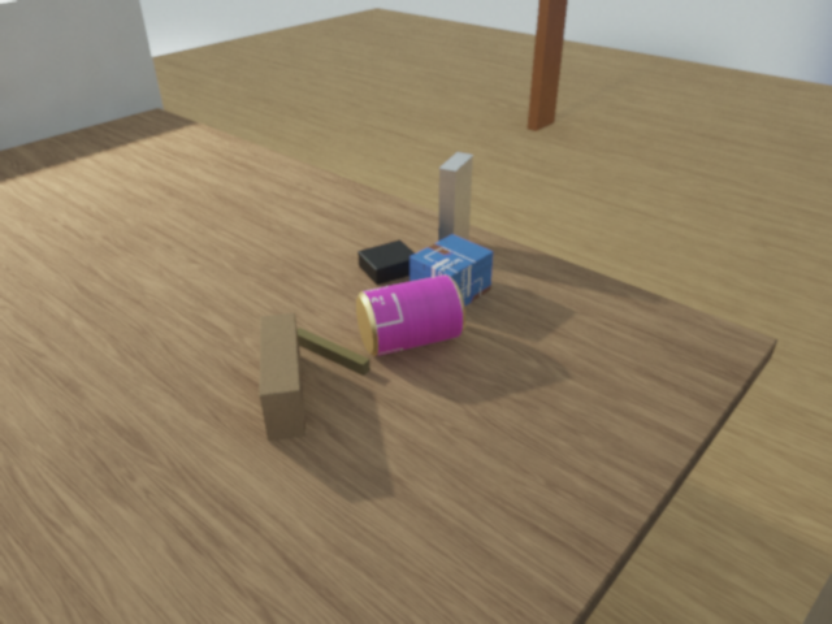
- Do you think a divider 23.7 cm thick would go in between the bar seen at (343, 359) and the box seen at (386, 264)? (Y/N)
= N
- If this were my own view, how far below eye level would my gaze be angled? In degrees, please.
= 35
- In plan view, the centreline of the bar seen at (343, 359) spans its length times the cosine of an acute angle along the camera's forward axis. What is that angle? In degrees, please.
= 55
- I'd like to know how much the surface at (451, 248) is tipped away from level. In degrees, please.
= 0
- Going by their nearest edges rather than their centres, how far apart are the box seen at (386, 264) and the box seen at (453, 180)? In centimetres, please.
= 4.3
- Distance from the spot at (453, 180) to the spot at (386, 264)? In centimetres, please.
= 14.1
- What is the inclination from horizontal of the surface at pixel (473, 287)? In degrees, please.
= 90
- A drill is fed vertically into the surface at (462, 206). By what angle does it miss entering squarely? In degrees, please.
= 90
